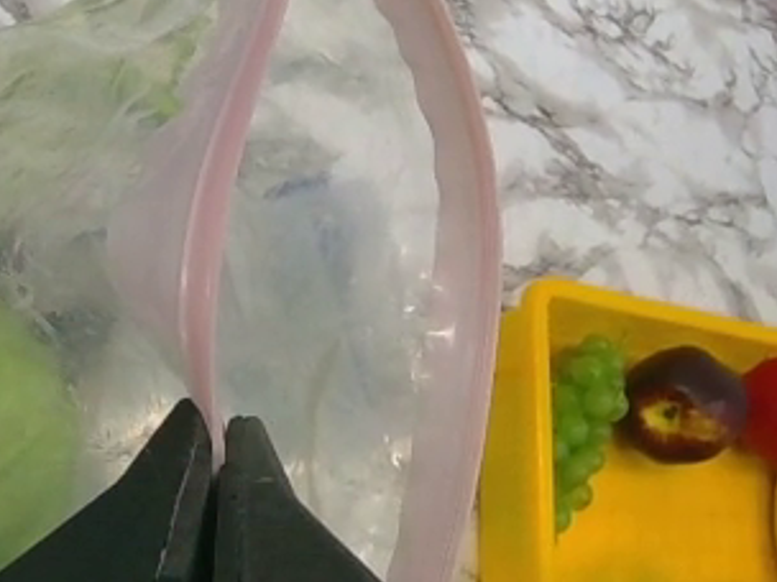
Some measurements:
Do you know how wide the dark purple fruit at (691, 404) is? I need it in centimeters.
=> Approximately 7.2 centimeters.
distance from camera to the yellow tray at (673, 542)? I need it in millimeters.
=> Approximately 668 millimeters.
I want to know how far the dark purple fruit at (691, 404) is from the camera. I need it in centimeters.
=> Approximately 60.1 centimeters.
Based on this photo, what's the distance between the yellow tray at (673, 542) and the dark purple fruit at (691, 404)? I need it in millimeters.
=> Approximately 121 millimeters.
